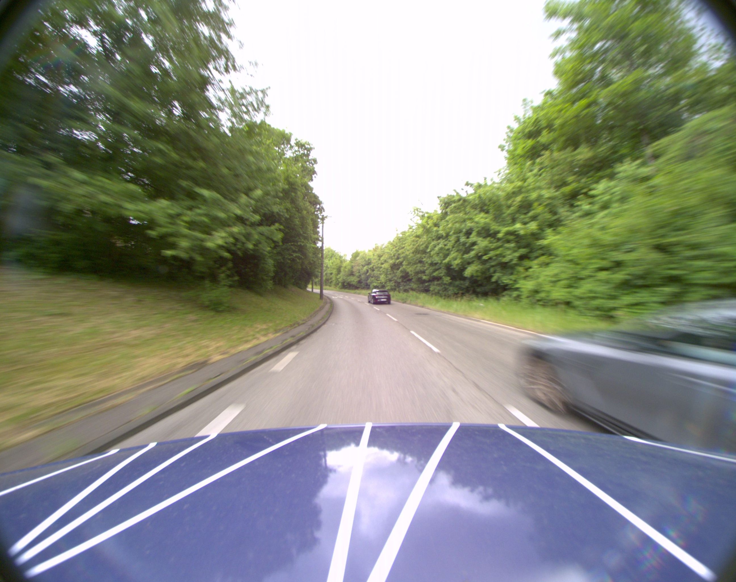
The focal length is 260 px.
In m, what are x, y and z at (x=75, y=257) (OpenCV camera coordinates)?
(-7.93, -0.97, 6.99)

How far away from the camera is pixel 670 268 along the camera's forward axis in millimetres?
5452

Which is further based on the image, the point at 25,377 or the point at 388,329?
the point at 388,329

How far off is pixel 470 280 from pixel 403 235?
17.0 metres

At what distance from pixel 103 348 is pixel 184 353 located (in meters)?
1.30

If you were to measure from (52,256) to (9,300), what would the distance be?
7.68ft

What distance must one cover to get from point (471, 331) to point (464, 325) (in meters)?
1.51

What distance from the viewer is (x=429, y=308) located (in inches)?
706

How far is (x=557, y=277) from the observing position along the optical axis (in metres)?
8.79

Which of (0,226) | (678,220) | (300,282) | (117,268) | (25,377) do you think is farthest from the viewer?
(300,282)

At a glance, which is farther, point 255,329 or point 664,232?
point 255,329

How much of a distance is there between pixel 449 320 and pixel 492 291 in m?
5.08

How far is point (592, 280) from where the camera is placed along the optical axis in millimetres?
7422

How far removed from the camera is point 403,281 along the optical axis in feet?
118

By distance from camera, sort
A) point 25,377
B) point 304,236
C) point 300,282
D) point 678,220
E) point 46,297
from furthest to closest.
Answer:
point 300,282 > point 304,236 > point 46,297 > point 678,220 > point 25,377

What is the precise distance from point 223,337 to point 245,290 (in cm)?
720

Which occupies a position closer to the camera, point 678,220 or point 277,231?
point 678,220

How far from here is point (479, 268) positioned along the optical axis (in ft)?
46.7

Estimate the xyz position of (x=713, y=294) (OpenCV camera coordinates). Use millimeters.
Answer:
(6669, 9, 5012)

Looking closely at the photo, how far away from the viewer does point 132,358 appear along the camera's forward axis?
16.2 ft

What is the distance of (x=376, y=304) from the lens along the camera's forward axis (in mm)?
22780

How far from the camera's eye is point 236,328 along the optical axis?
8.00 meters

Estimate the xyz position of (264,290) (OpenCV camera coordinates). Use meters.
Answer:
(-5.71, -0.18, 14.03)
